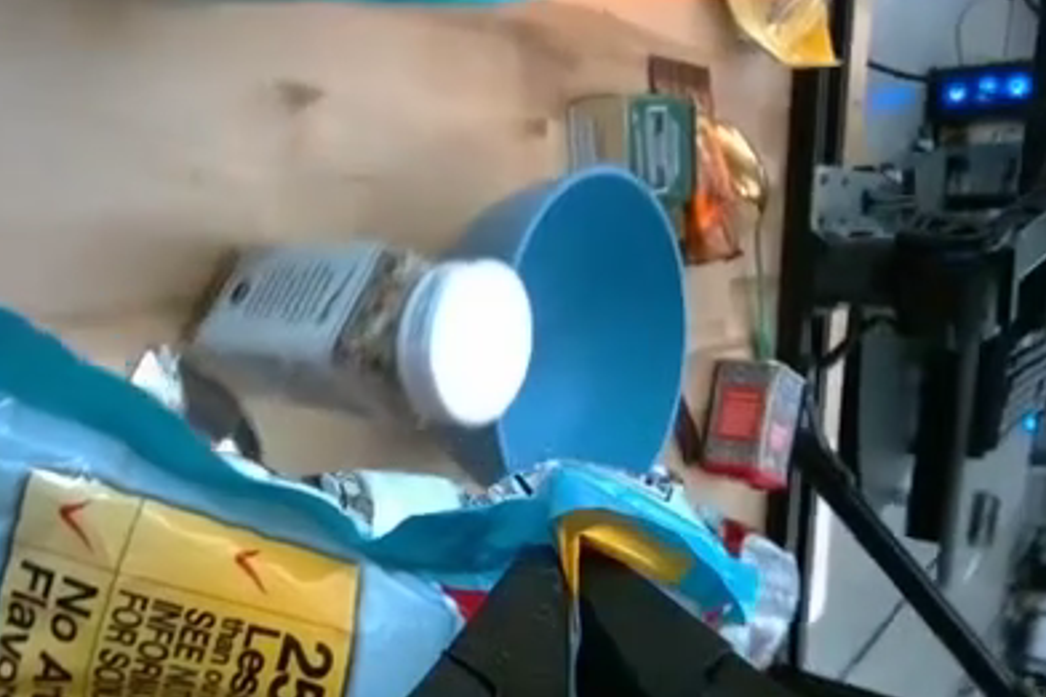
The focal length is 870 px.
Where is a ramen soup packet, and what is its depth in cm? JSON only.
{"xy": [185, 620], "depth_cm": 9.4}
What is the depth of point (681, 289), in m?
0.403
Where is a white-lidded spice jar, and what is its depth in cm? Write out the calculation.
Pixel: (364, 327)
Opposite edges: (352, 411), (376, 244)
Size in pixels = sqrt((376 - 352)^2 + (411 - 244)^2) = 169 px
Real size: about 4.8 cm
Depth = focal length * real size / size in pixels = 870 * 4.8 / 169 = 24.7 cm
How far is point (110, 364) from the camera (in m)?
0.267
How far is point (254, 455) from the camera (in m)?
0.312
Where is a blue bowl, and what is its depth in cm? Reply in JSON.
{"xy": [583, 233], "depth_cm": 38.7}
